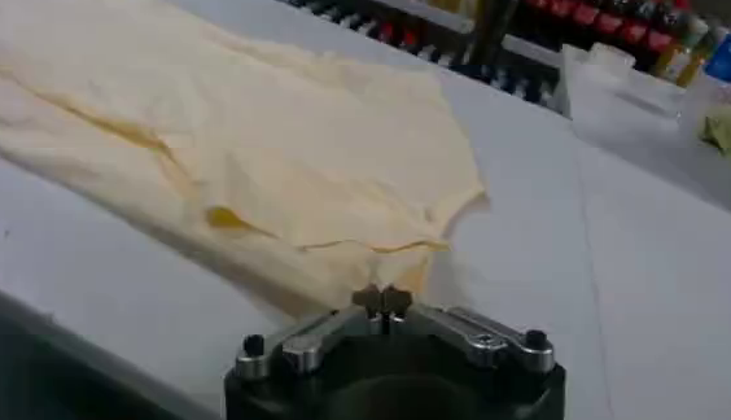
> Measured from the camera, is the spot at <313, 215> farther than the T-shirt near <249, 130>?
no
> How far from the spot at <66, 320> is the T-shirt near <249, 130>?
approximately 21.8 cm
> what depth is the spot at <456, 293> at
approximately 29.5 cm
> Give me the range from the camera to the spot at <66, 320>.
approximately 21.1 cm
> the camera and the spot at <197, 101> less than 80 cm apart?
yes
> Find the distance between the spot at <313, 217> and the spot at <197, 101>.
approximately 18.0 cm
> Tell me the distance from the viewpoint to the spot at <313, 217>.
approximately 31.0 cm
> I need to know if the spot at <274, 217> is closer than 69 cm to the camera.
yes
